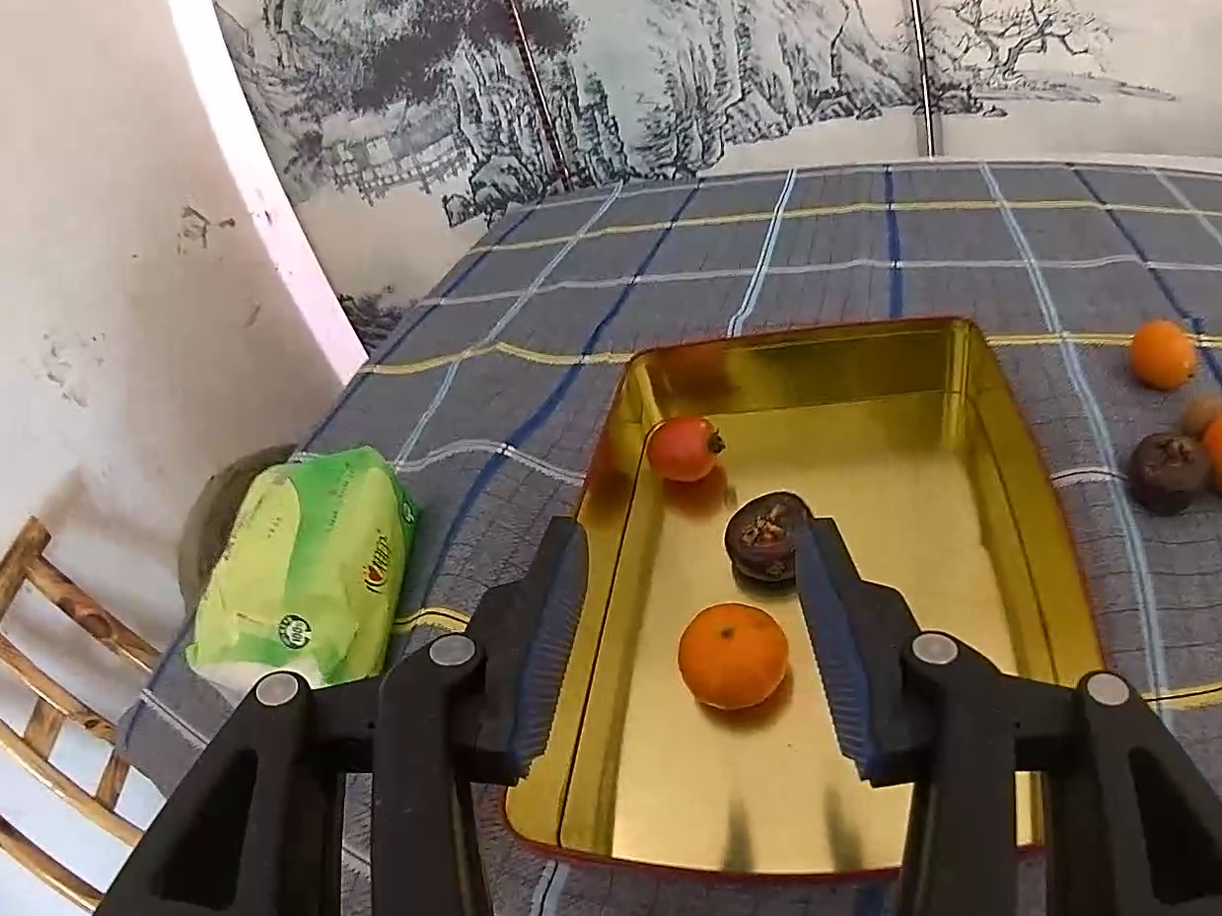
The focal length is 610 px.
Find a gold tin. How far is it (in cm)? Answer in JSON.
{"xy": [1013, 423], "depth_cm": 22.2}
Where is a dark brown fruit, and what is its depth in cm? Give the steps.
Position in the image: (766, 538)
Endpoints: (751, 584), (778, 491)
Apparent size = √((778 − 751)² + (584 − 491)²) = 97 px
Real size ≈ 4.0 cm
Depth = focal length × real size ÷ apparent size = 610 × 4.0 ÷ 97 = 25.2 cm
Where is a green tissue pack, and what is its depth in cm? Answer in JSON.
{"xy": [311, 578], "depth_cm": 21.8}
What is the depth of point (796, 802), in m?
0.165
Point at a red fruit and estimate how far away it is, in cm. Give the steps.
Position in the image: (685, 450)
Endpoints: (644, 450), (722, 450)
Apparent size = 722 − 644 = 78 px
Real size ≈ 3.7 cm
Depth = focal length × real size ÷ apparent size = 610 × 3.7 ÷ 78 = 28.9 cm
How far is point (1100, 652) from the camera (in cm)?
13.4
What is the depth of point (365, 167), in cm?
79.3
